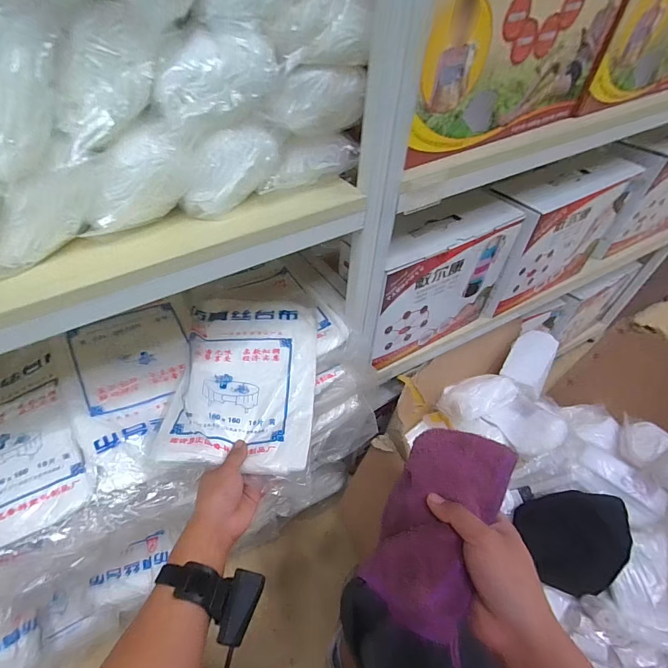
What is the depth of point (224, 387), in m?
0.572
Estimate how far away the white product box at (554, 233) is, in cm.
85.1
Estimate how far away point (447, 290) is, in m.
0.691
